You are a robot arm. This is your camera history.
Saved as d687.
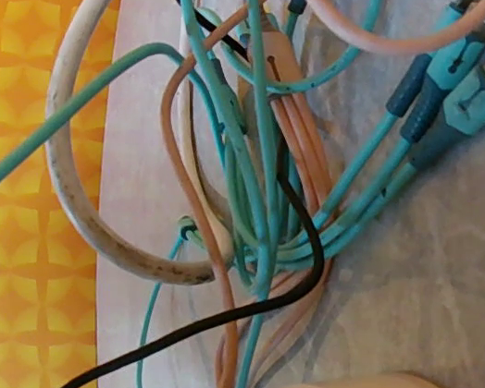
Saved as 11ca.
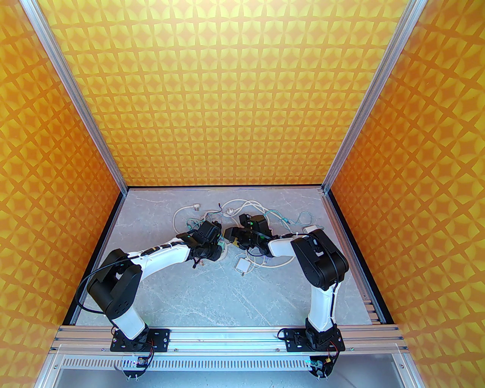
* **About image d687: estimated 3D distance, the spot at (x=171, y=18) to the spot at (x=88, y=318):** 39.5 centimeters
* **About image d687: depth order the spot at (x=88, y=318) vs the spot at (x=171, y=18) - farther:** The spot at (x=88, y=318)
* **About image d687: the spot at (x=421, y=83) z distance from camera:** 14.4 centimeters
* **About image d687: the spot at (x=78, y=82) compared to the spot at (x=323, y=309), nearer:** The spot at (x=323, y=309)
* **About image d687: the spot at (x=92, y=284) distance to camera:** 68.0 centimeters
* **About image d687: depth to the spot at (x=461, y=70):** 13.4 centimeters
